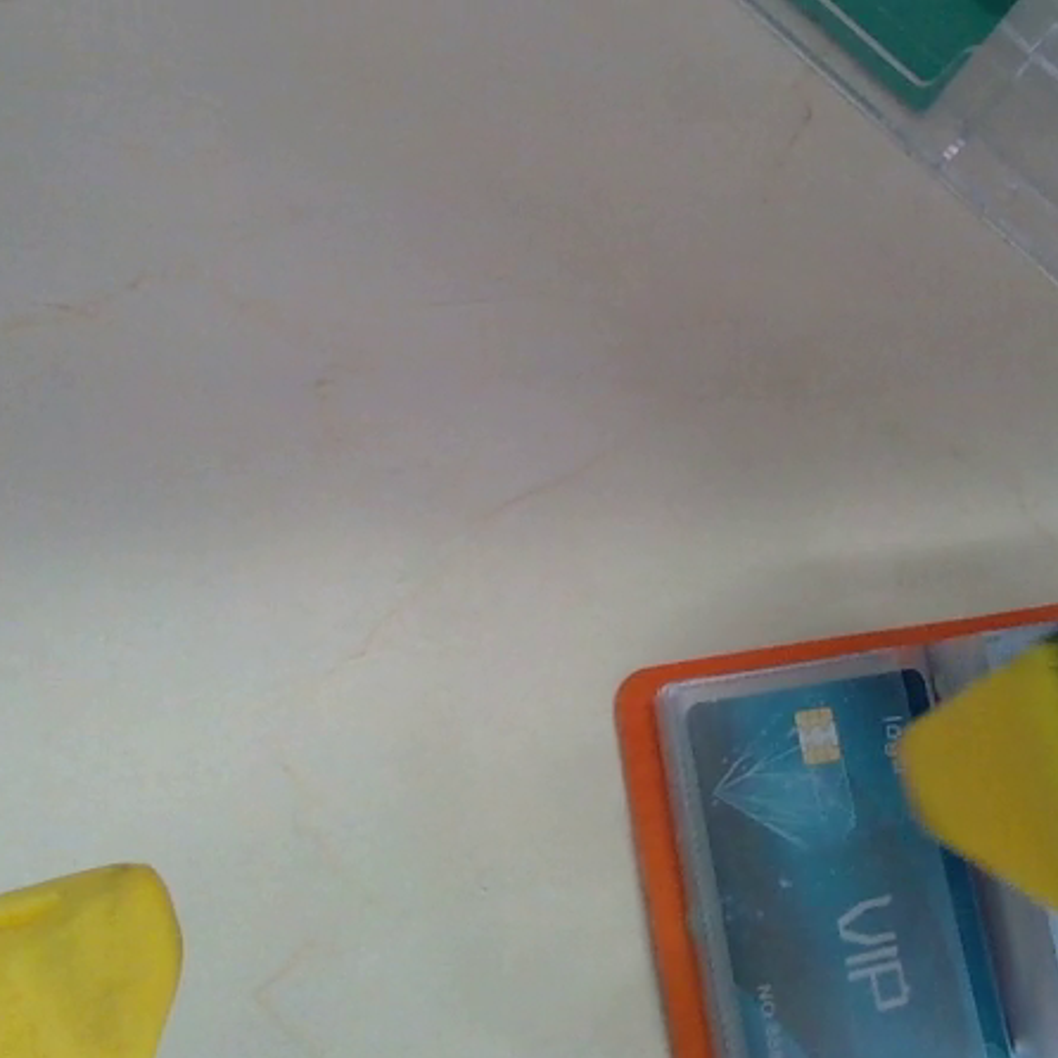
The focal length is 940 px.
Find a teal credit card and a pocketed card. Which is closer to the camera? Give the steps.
Teal credit card: at (909, 41), depth ~ 23.9 cm
Pocketed card: at (852, 985), depth ~ 18.0 cm
Compare the depths: 18.0 < 23.9
Answer: pocketed card
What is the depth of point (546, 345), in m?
0.21
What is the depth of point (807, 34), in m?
0.24
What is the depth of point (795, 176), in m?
0.23
